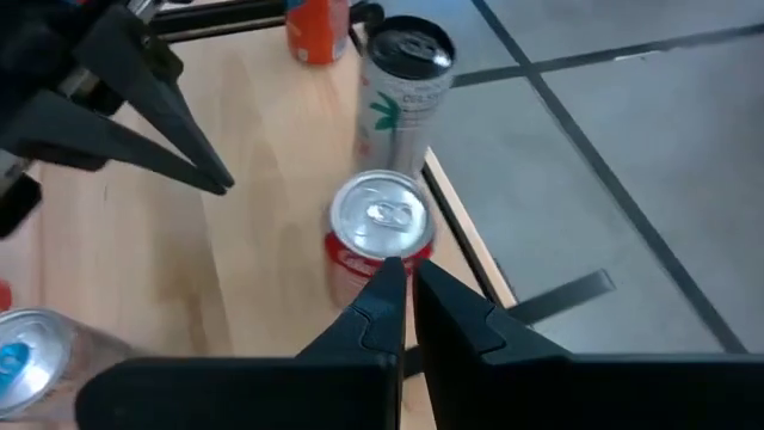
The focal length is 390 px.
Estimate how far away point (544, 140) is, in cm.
156.5
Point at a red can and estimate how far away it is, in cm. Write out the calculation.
Location: (380, 220)
Edge pixels: (326, 252), (426, 204)
Size in the image = sqrt((426 - 326)^2 + (252 - 204)^2) = 111 px
Physical size: about 5.9 cm
Distance = focal length * physical size / size in the image = 390 * 5.9 / 111 = 20.7 cm
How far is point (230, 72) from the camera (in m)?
0.41
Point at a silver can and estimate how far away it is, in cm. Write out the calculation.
Location: (407, 67)
Edge pixels: (360, 90), (440, 100)
Size in the image = sqrt((440 - 360)^2 + (100 - 90)^2) = 81 px
Physical size: about 4.9 cm
Distance = focal length * physical size / size in the image = 390 * 4.9 / 81 = 23.6 cm
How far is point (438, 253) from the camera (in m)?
0.33
